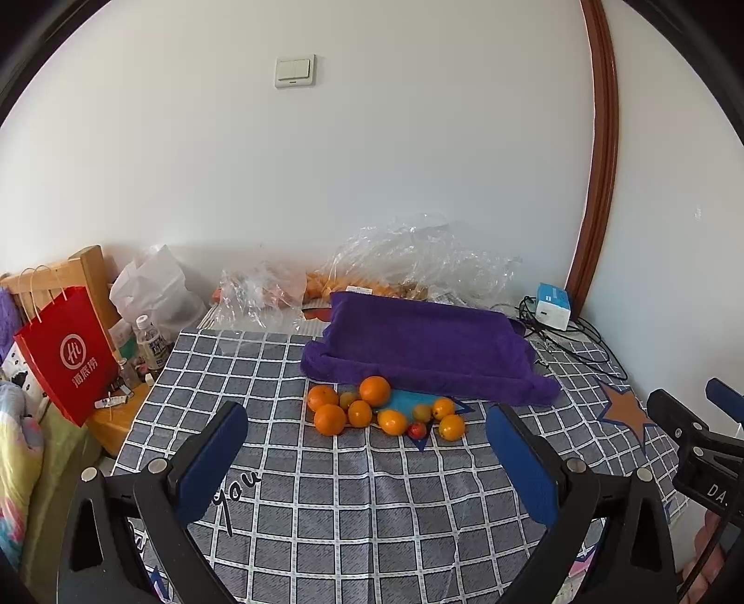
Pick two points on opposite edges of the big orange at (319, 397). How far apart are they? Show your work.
Real span: about 3.9 cm
Opposite edges: (307, 401), (336, 392)
Apparent span = sqrt((336 - 307)^2 + (401 - 392)^2) = 30 px
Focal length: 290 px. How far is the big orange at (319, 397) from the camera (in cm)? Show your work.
Distance = focal length * real span / apparent span = 290 * 3.9 / 30 = 37.7 cm
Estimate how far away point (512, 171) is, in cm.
55.8
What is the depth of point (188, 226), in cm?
60.2
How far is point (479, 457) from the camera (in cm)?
31.1
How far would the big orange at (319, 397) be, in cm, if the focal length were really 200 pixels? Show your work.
Distance = focal length * real span / apparent span = 200 * 3.9 / 30 = 26.0 cm
